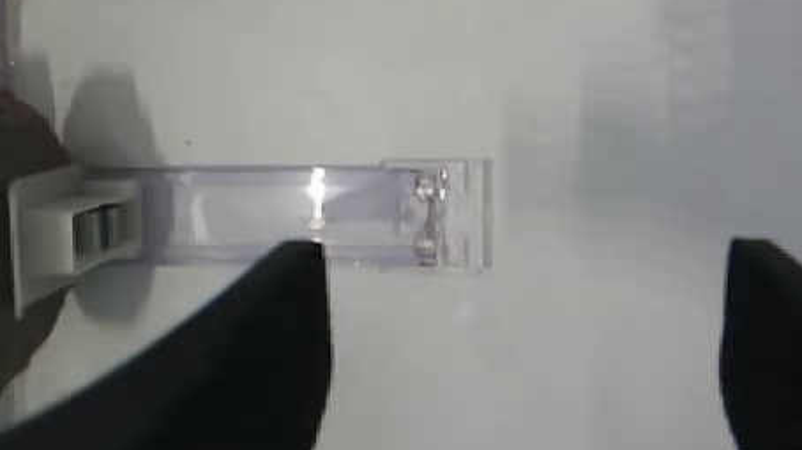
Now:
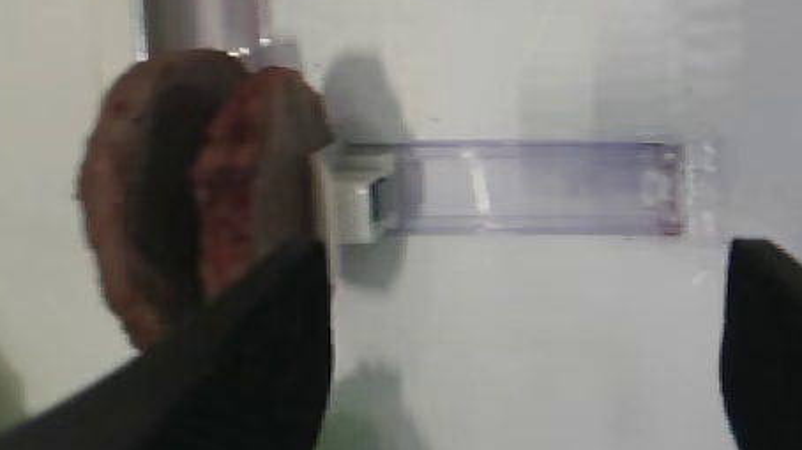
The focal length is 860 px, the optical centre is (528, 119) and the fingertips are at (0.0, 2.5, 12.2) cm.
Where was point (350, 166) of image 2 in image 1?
[85, 192]
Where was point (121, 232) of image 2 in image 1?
out of view
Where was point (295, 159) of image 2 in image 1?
out of view
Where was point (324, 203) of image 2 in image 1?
[11, 232]
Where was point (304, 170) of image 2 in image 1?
[4, 196]
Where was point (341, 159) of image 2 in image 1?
[78, 184]
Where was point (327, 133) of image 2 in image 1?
[64, 156]
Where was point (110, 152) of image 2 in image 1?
out of view
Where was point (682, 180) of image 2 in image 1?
[441, 208]
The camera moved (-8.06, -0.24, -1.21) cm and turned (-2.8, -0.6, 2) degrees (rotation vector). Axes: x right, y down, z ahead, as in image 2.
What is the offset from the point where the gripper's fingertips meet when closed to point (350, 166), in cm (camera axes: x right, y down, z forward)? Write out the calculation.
Same point in image 1: (85, 192)
Lens distortion: small
With the camera's turn undone = (85, 192) rotated by (2.8, 0.6, -2) degrees = (100, 165)
Shift in x = 100 - 350 = -250 px
Pixels from centre = 100 - 528 = -428 px
Depth = (focal length · move right - pixels from centre · move ahead) / shift = (860 · (-8.06) - (-428) · (-1.21)) / (-250) = (-6931.6 - 517.88) / (-250) = -7449.48 / (-250) = 29.8 cm
Right of the camera = (x - centre x) · depth / focal length = (350 - 528) · 29.8 / 860 = -6.2 cm
Down from the camera = (y - centre y) · depth / focal length = (166 - 119) · 29.8 / 860 = 1.6 cm
Offset = (right, down, depth) - fingertips = (-6.2, 1.6, 29.8) - (0.0, 2.5, 12.2) = (-6.2, -0.9, 17.6) cm
Between the fingers? no
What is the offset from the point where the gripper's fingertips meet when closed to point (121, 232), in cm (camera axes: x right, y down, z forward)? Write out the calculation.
Same point in image 1: out of view, so can't triangulate
Depth ≈ 22.9 cm
Right of the camera = (x - centre x) · depth / focal length = (121 - 528) · 22.9 / 860 = -10.8 cm
Down from the camera = (y - centre y) · depth / focal length = (232 - 119) · 22.9 / 860 = 3.0 cm
Offset = (right, down, depth) - fingertips = (-10.8, 3.0, 22.9) - (0.0, 2.5, 12.2) = (-10.8, 0.5, 10.7) cm
Between the fingers? no
